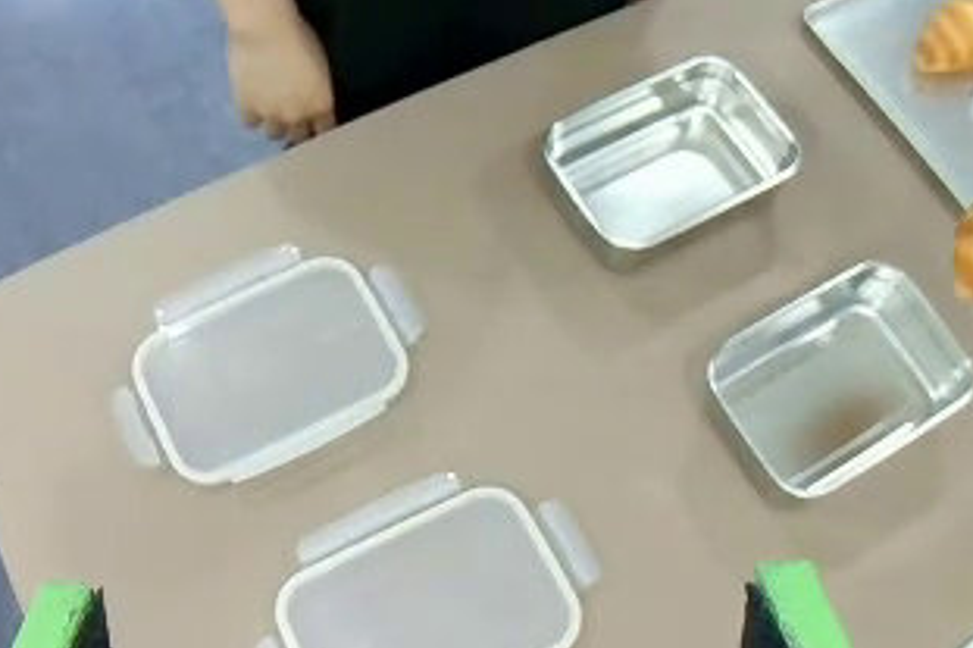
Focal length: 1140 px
At full length, the tray located at (x=689, y=145) measures close to 7.0 inches.
Measured from the camera, the tray located at (x=689, y=145) is 36.4 inches away.
The span of the tray located at (x=689, y=145) from edge to edge is 4.8 inches.
